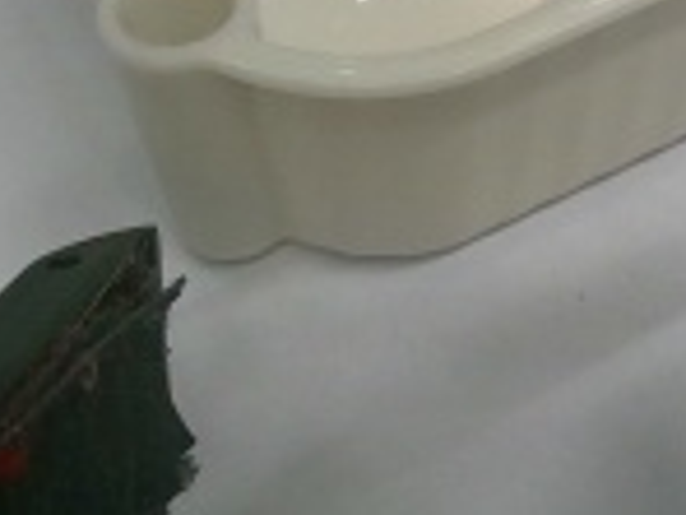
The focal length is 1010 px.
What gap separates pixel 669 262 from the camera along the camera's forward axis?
13.6 cm

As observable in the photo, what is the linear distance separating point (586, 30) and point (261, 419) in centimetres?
6.2

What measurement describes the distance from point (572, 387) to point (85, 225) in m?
0.072

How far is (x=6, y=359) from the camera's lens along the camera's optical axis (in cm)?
7.3

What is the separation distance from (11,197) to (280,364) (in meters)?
0.050

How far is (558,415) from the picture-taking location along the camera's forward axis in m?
0.125

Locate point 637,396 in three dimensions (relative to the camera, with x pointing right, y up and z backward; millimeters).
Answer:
(38, -18, -126)

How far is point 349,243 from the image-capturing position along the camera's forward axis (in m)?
0.134

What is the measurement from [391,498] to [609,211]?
0.171ft

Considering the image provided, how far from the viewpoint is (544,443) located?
0.406 feet

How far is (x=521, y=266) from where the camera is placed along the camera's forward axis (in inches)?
5.42

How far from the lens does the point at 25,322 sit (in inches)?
3.09

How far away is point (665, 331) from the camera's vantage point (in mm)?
131

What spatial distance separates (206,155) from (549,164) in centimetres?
4.5

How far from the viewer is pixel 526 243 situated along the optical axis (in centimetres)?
14.0

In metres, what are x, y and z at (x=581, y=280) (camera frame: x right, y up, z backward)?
(0.033, -0.003, -0.136)

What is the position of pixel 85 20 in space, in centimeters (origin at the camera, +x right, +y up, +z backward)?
(-4.2, 3.9, -17.0)

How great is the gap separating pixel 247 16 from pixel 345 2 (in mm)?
60
